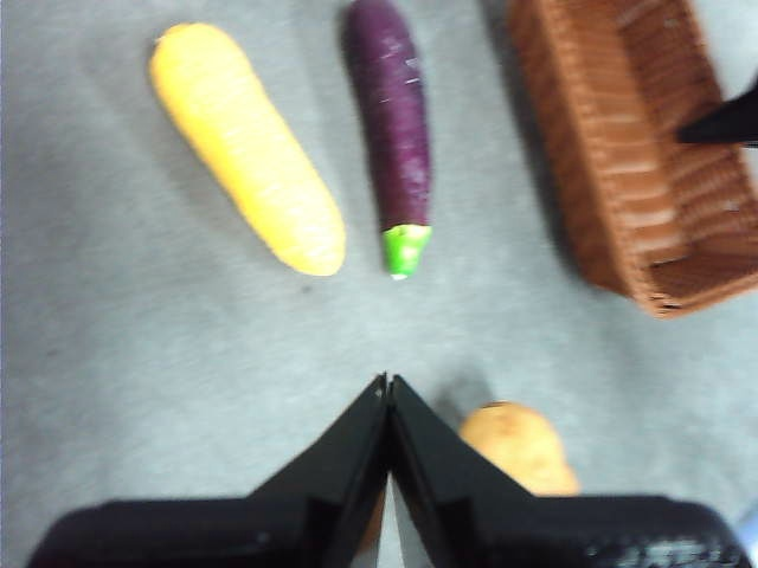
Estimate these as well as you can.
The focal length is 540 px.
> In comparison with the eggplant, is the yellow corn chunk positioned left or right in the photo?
left
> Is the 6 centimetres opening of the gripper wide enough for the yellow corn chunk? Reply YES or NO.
YES.
